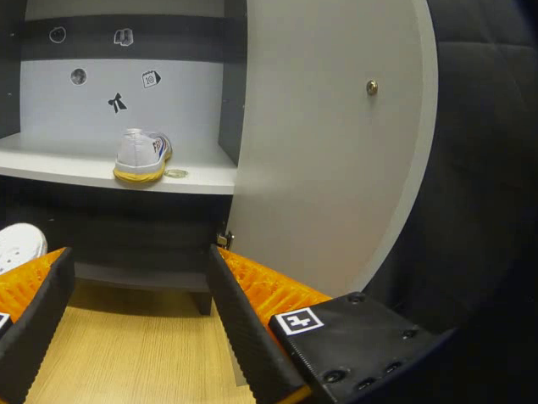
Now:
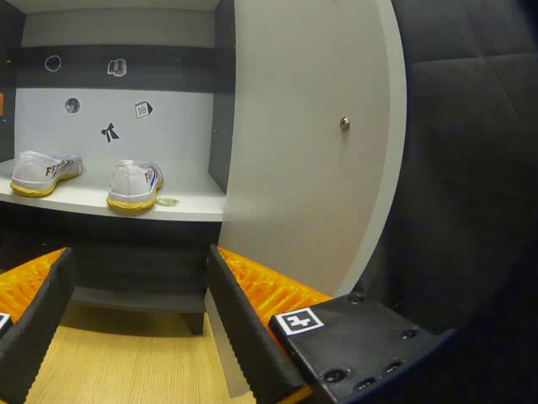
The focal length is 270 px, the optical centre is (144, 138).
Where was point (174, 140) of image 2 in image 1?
[183, 111]
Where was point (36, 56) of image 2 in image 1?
[40, 28]
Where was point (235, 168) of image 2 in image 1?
[247, 139]
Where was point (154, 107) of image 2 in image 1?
[162, 76]
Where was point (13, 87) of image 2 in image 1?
[17, 60]
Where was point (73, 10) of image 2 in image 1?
out of view
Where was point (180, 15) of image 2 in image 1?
out of view
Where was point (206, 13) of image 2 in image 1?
out of view
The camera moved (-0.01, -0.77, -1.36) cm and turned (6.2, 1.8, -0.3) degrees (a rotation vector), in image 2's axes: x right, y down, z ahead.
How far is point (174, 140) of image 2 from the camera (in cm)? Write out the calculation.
Match in image 1: (183, 111)
Lens distortion: small
Corrected for the turn = (183, 111) rotated by (-6.2, -1.8, 0.3) degrees = (174, 141)
Parallax in y = 141 − 140 = 1 px, too small to triangulate
Estimated depth ≈ 62.1 cm
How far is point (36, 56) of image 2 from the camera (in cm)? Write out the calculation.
Match in image 1: (40, 28)
Lens distortion: too large to triangulate
Estimated depth ≈ 61.3 cm
